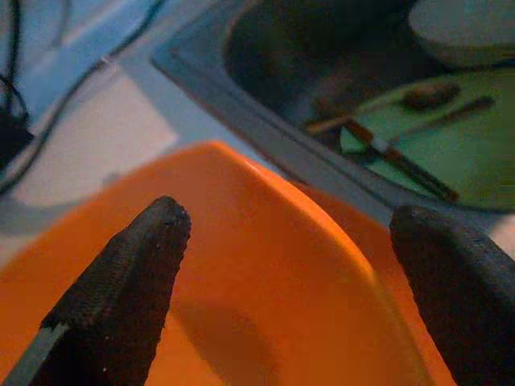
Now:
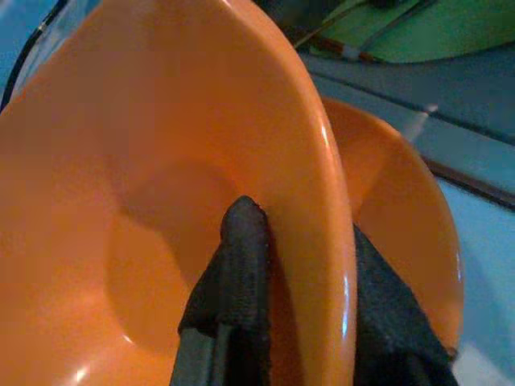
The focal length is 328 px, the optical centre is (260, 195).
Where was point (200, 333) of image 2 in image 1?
on the gripper
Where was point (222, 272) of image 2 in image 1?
on the gripper
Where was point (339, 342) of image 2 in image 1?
out of view
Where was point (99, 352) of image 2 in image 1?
out of view
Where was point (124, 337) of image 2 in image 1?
out of view
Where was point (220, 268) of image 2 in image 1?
on the gripper
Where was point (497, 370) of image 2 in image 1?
out of view
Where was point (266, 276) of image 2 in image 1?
on the gripper
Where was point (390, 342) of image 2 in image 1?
on the gripper
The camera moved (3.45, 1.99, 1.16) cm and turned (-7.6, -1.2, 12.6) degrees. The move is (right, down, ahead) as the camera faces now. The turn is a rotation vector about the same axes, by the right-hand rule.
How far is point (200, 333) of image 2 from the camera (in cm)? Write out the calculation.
Match in image 1: it moves with the camera, so can't triangulate
Estimated depth ≈ 6.0 cm
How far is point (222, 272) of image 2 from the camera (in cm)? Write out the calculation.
Match in image 1: it moves with the camera, so can't triangulate
Estimated depth ≈ 6.7 cm
